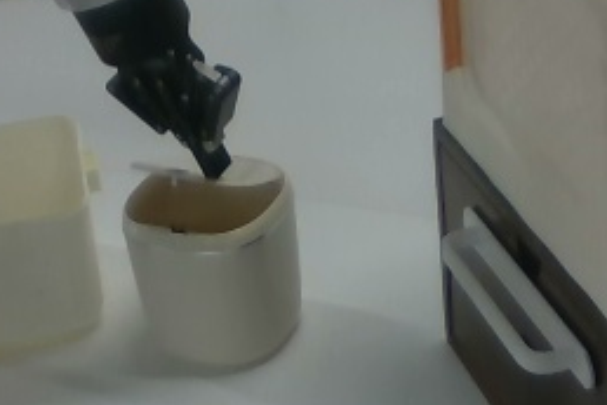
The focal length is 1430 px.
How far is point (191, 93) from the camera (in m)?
1.040
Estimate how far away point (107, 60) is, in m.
1.019
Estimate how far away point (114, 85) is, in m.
1.091
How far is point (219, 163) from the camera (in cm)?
109.1
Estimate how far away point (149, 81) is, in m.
1.056
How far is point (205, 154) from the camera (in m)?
1.088
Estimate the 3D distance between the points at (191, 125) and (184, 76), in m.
0.052
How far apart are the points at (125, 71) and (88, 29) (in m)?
0.069
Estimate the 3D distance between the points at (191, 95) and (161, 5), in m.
0.077
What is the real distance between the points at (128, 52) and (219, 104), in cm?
7.5
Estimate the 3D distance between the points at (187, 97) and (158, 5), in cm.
7.9
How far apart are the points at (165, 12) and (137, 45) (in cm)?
3.0
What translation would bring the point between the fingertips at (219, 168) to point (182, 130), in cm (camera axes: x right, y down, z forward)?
-2.8, -2.6, -3.0
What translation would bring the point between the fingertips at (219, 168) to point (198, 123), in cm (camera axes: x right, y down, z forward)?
-1.6, -3.1, -3.9
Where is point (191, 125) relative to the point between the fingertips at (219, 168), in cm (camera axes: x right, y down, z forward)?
-2.1, -2.9, -4.5
